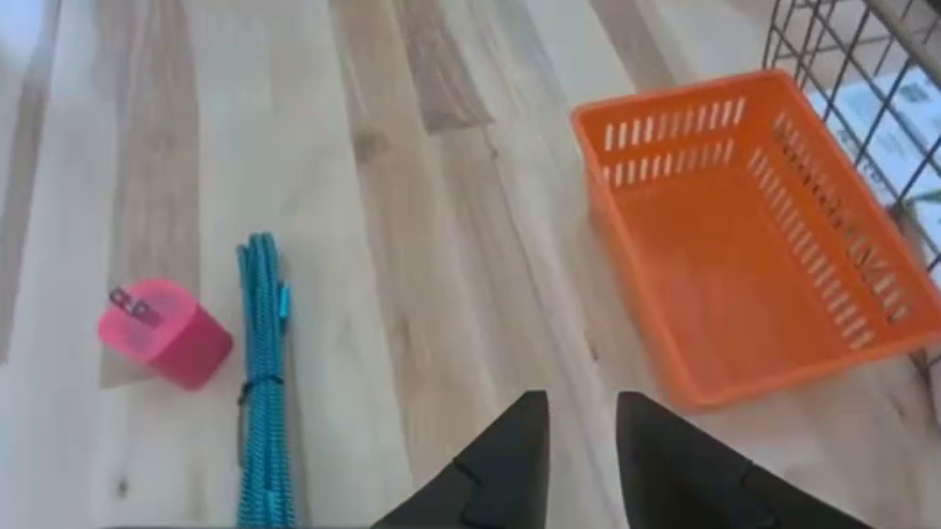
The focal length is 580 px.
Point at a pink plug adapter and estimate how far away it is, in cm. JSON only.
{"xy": [159, 327], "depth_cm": 23.9}
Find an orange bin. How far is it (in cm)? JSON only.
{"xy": [782, 292], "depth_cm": 28.8}
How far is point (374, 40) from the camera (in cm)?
37.9
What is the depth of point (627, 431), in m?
0.095
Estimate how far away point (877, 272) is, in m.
0.245
